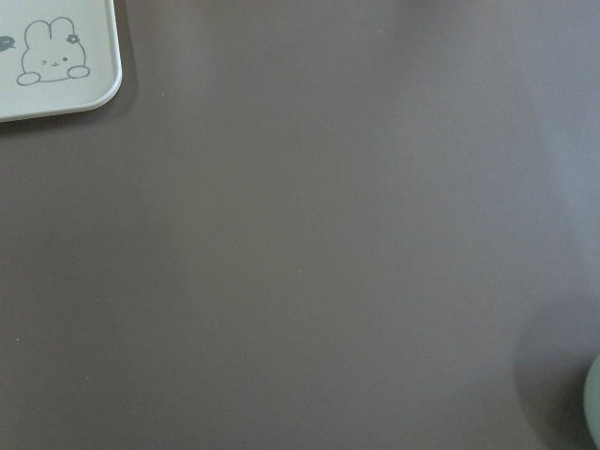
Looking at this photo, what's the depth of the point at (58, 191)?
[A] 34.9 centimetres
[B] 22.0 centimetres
[A] 34.9 centimetres
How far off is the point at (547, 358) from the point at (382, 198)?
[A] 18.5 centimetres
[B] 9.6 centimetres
[A] 18.5 centimetres
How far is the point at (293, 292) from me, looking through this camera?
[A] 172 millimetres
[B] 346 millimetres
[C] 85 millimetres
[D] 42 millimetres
[B] 346 millimetres
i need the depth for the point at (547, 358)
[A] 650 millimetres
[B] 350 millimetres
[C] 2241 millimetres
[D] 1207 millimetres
[B] 350 millimetres
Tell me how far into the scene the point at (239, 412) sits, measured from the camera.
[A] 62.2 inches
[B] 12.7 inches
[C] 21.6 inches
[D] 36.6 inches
[B] 12.7 inches
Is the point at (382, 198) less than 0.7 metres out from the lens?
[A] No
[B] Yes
[B] Yes
